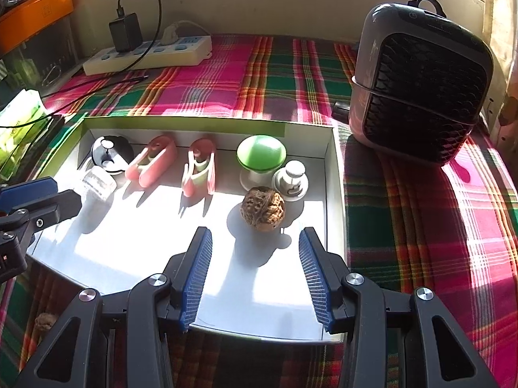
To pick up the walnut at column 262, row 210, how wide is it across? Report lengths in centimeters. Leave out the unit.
2.8
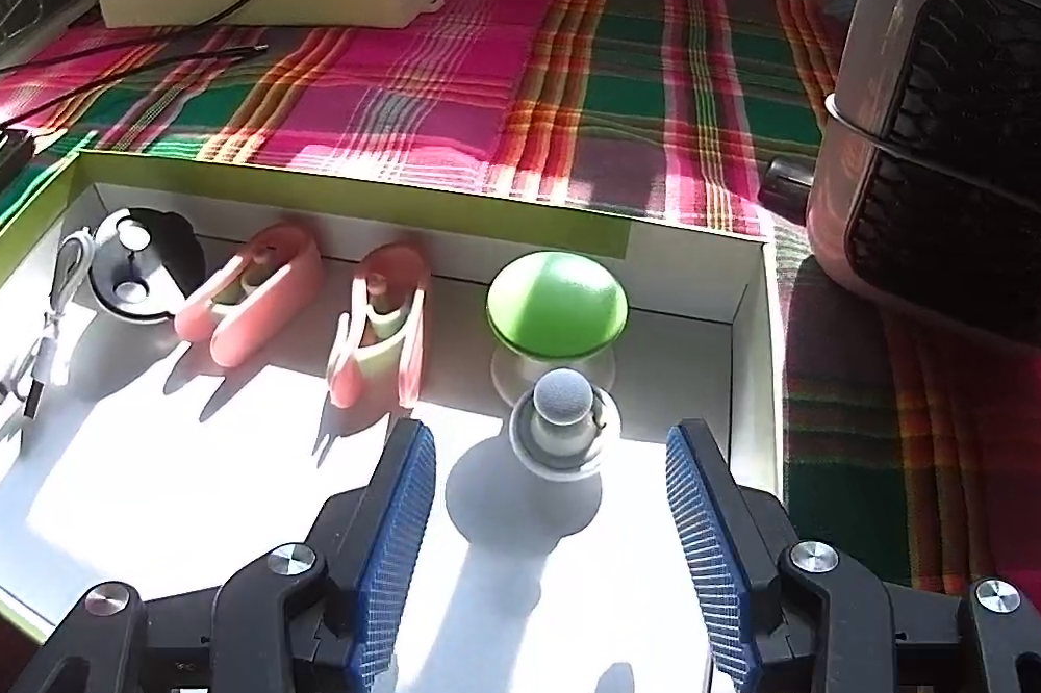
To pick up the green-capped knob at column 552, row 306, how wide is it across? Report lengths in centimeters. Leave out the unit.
3.3
